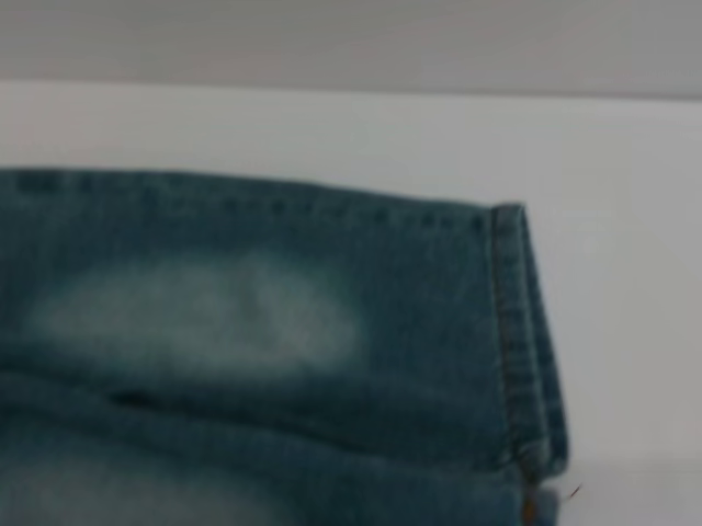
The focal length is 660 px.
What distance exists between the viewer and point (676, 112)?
0.445 metres

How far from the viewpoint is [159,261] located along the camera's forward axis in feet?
1.212

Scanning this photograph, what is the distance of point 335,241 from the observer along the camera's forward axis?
14.80 inches

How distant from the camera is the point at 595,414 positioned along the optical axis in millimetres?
308

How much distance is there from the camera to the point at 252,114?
18.07 inches

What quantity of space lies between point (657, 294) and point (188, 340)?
0.797 ft

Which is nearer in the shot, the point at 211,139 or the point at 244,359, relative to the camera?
the point at 244,359

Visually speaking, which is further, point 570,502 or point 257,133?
point 257,133

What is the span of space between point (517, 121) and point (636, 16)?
0.092 meters

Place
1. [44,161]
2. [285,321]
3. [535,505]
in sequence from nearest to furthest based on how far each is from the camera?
[535,505] → [285,321] → [44,161]

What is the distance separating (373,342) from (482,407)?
61 mm

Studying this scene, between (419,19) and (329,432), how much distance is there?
10.54 inches

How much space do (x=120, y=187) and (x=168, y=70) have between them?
4.40 inches

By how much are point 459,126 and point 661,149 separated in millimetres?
127

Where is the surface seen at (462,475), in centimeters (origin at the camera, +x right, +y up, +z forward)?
(4.3, -8.8, 27.9)

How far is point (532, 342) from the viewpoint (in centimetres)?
32.9

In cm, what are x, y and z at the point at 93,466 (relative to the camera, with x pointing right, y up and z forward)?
(-11.3, -8.6, 28.5)

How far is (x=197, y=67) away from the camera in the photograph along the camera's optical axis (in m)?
0.468

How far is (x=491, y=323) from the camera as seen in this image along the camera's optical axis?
1.103ft

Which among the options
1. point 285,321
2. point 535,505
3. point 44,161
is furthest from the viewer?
point 44,161

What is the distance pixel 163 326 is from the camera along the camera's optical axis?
1.112ft

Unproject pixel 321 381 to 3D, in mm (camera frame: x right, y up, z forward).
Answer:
(-17, -56, 314)

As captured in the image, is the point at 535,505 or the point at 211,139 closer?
the point at 535,505
